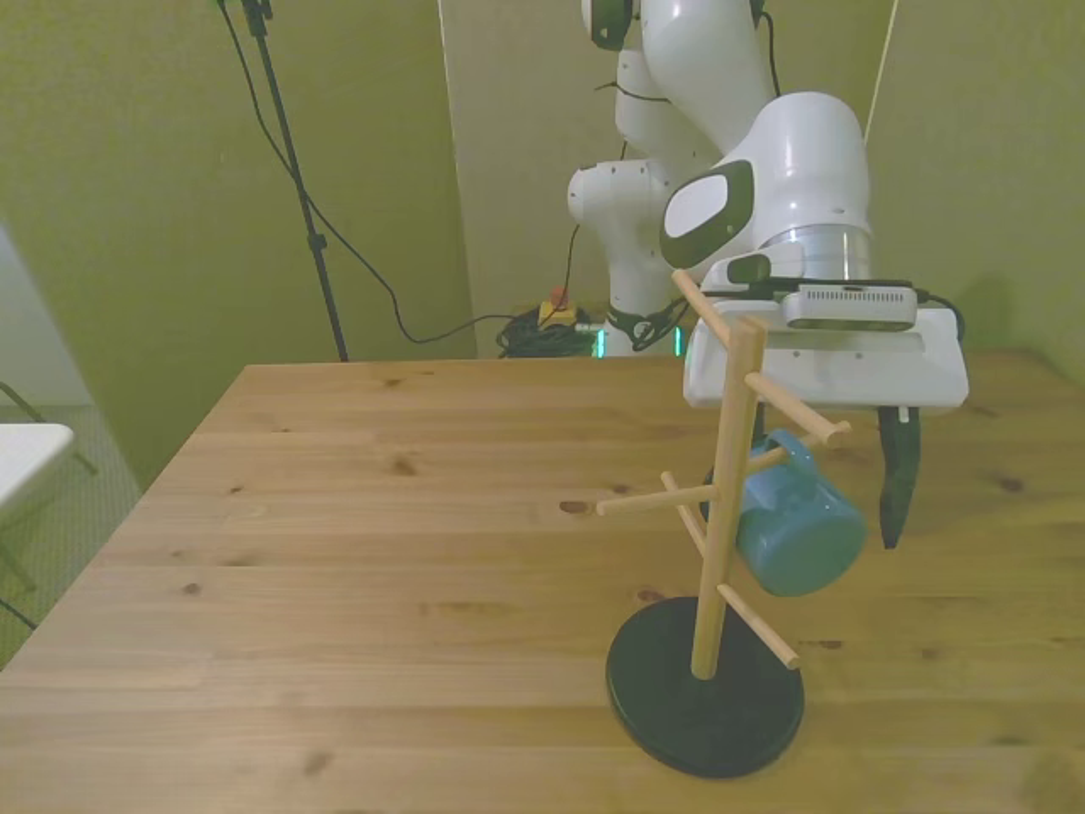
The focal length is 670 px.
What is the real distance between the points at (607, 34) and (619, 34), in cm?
1.5
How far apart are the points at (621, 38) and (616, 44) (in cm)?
1.9
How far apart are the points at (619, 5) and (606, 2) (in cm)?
1.9
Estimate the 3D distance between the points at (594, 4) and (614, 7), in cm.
3.8
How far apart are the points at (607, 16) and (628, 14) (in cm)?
3.0
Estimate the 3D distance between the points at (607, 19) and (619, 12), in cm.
1.9
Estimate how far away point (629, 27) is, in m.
0.776
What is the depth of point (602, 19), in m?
0.786
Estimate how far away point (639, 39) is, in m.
0.801
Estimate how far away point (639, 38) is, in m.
0.798
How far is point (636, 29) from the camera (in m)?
0.787
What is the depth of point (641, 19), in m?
0.774
